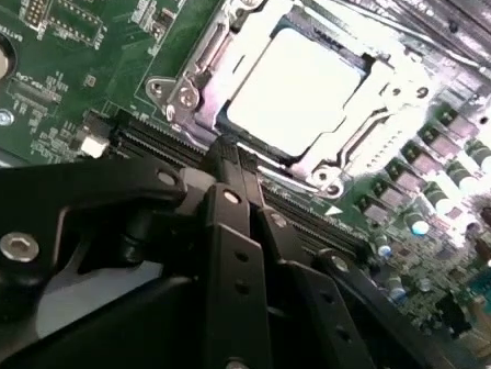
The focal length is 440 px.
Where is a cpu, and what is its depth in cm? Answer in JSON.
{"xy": [300, 89], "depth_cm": 17.1}
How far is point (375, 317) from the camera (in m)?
0.10
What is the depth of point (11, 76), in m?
0.18
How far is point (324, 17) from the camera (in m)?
0.16
